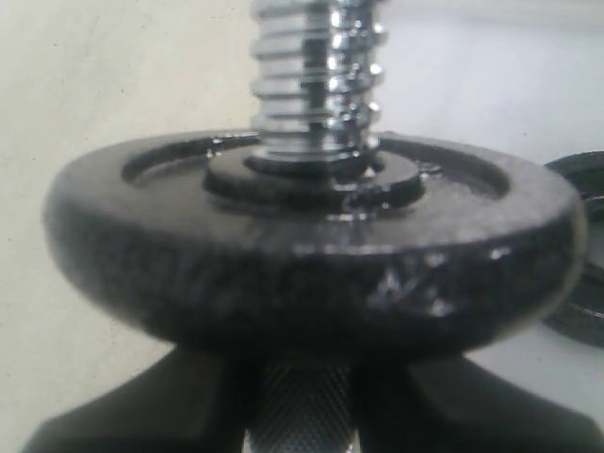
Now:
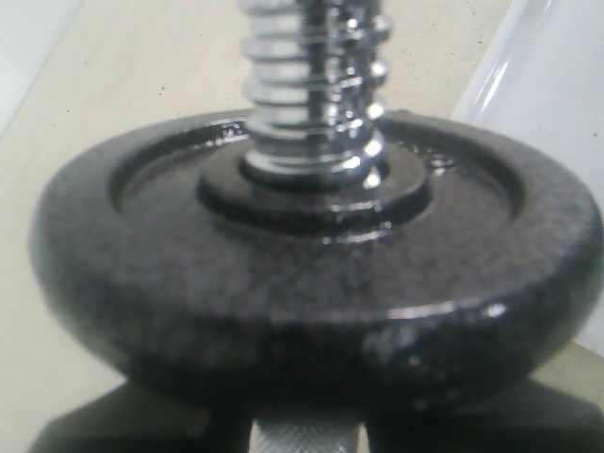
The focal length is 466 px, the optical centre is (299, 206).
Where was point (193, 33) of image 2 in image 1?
[23, 148]
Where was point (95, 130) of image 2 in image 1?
out of view
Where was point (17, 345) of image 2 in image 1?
out of view
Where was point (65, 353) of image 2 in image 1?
out of view
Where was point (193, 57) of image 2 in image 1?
[23, 172]
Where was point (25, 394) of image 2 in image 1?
out of view
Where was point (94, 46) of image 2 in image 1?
out of view
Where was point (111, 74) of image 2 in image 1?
out of view
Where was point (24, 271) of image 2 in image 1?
out of view
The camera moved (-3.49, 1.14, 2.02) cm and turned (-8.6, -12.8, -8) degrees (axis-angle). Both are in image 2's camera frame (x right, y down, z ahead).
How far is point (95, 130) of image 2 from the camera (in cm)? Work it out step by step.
In image 1: out of view, so can't triangulate
Depth ~ 40.7 cm
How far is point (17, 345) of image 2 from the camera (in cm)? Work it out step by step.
In image 1: out of view, so can't triangulate
Depth ~ 36.3 cm
